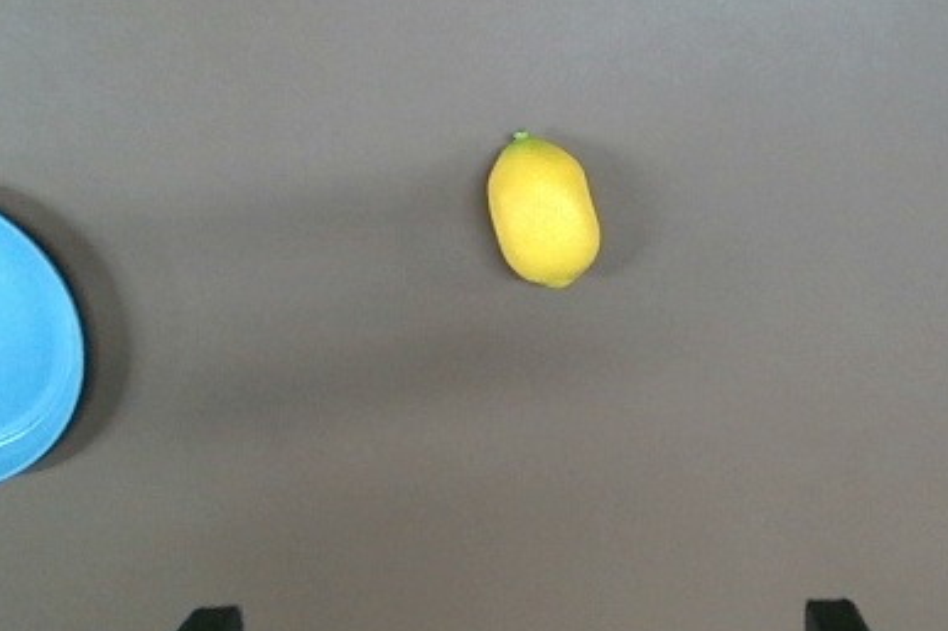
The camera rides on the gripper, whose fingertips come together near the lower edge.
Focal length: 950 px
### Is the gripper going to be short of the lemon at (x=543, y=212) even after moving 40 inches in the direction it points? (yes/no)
no

